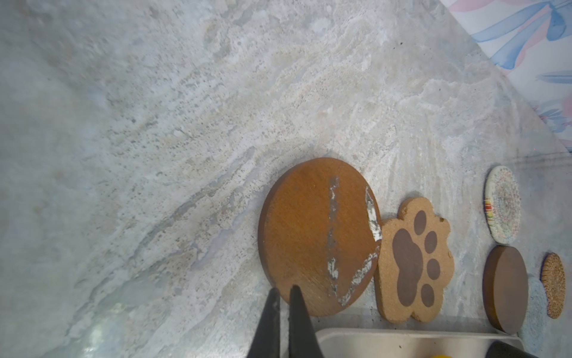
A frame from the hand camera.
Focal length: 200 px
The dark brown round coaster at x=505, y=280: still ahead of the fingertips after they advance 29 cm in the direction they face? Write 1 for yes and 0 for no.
0
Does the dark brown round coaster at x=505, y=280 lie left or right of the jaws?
Right
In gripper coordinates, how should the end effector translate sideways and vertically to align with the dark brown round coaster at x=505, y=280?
30.3 cm to the right and 14.1 cm down
